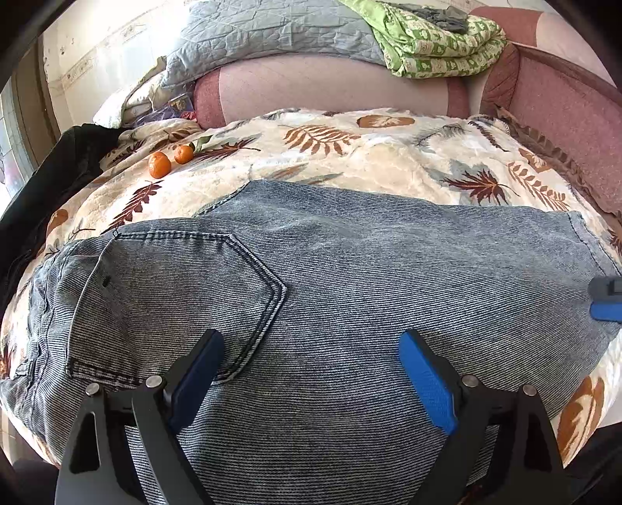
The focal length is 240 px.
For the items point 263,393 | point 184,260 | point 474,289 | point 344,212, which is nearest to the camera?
point 263,393

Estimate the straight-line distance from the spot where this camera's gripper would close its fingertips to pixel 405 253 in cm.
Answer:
7.2

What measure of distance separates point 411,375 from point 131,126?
841mm

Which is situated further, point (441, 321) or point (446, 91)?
point (446, 91)

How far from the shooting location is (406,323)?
111 millimetres

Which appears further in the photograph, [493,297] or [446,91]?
[446,91]

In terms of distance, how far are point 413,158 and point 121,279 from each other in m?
0.296

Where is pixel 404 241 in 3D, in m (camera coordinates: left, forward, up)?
(-0.060, 0.144, 0.016)

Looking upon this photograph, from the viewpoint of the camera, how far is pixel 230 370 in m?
0.101

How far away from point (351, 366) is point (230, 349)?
5.9 centimetres

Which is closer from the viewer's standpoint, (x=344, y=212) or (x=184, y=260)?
(x=184, y=260)

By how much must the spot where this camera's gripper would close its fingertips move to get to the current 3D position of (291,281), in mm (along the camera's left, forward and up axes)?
(10, 3, 26)

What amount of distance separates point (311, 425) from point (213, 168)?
0.311 metres

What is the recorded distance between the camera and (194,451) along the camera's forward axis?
0.068 metres

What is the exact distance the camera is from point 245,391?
0.094 meters

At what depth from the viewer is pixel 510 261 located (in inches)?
4.90

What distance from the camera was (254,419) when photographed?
8.4 cm

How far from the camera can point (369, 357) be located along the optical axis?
10.3cm

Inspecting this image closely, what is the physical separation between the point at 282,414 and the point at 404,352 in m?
0.060

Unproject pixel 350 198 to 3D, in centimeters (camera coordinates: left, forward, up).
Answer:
(-3.2, 17.9, 5.3)

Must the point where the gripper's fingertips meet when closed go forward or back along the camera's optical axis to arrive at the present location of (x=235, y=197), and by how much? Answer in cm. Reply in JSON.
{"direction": "forward", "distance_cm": 6.7}

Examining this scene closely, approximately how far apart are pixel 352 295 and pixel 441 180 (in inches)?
7.61

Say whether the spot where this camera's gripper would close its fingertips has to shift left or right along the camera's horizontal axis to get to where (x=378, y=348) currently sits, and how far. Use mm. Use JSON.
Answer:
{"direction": "right", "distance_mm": 33}

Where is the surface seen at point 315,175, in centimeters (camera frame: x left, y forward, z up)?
(-0.6, 24.9, 10.1)

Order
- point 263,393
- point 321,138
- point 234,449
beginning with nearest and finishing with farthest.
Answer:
1. point 234,449
2. point 263,393
3. point 321,138

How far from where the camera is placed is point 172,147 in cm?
40.8

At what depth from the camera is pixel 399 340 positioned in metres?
0.102
